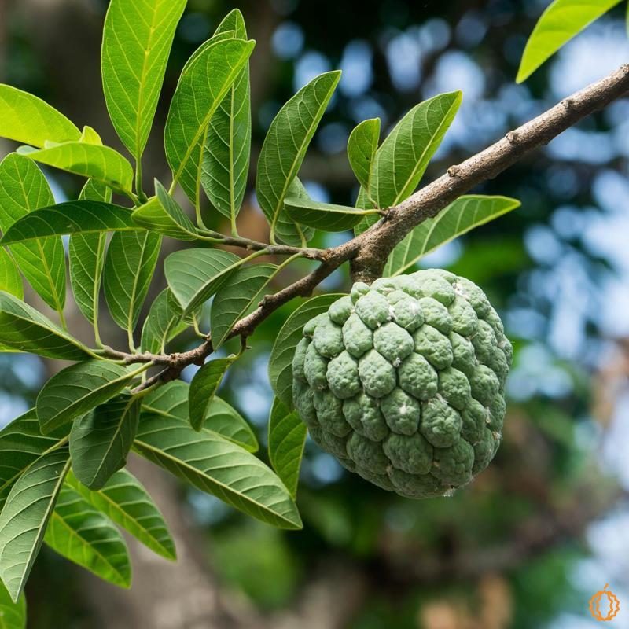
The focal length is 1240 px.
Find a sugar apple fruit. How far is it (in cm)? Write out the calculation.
Pixel: (406, 382)
Opposite edges: (398, 277), (417, 497)
Apparent size = sqrt((417 - 398)^2 + (497 - 277)^2) = 221 px
Real size ≈ 8.3 cm
Depth = focal length * real size / apparent size = 1240 * 8.3 / 221 = 46.6 cm
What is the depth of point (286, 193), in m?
0.499
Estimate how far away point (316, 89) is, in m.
0.483
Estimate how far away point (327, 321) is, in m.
0.482
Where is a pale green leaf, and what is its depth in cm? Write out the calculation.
Pixel: (229, 137)
Opposite edges: (223, 215), (239, 10)
Apparent size = sqrt((239 - 223)^2 + (215 - 10)^2) = 206 px
Real size ≈ 8.2 cm
Depth = focal length * real size / apparent size = 1240 * 8.2 / 206 = 49.4 cm
